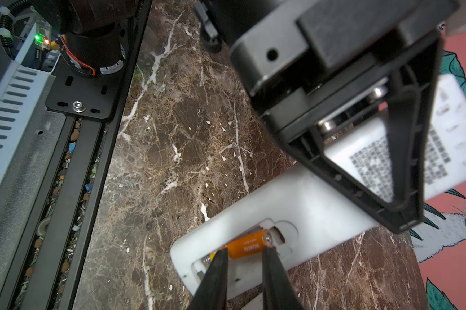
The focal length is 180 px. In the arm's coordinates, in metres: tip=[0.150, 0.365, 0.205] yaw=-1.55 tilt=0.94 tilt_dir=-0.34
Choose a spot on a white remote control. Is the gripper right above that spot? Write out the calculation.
White remote control: pixel (295, 201)
Going straight down, the gripper lands at: (234, 257)
Error right in the image ≈ 0.024 m
Error up in the image ≈ 0.027 m
Image right, in the arm's axes = (cos(yaw), sin(yaw)) = (cos(-1.55), sin(-1.55)) = (0.021, -1.000)
Image up, in the arm's axes = (-sin(yaw), cos(yaw)) = (1.000, 0.021)
Move = error right × image right + error up × image up = 0.024 × (0.021, -1.000) + 0.027 × (1.000, 0.021) = (0.028, -0.023) m
Target = tip + move = (0.150, 0.365) + (0.028, -0.023) = (0.178, 0.342) m
Length of the move = √(0.028² + (-0.023)²) = 0.036 m
Lined up (within 0.02 m)? 0.036 ≥ 0.02, so no
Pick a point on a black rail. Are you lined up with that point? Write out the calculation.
Black rail: pixel (74, 185)
Going straight down, the gripper lands at: (234, 257)
Error right in the image ≈ -0.141 m
Error up in the image ≈ 0.067 m
Image right, in the arm's axes = (cos(yaw), sin(yaw)) = (cos(-1.55), sin(-1.55)) = (0.021, -1.000)
Image up, in the arm's axes = (-sin(yaw), cos(yaw)) = (1.000, 0.021)
Move = error right × image right + error up × image up = -0.141 × (0.021, -1.000) + 0.067 × (1.000, 0.021) = (0.064, 0.142) m
Target = tip + move = (0.150, 0.365) + (0.064, 0.142) = (0.214, 0.507) m
Length of the move = √(0.064² + 0.142²) = 0.156 m
Lined up (within 0.02 m)? 0.156 ≥ 0.02, so no
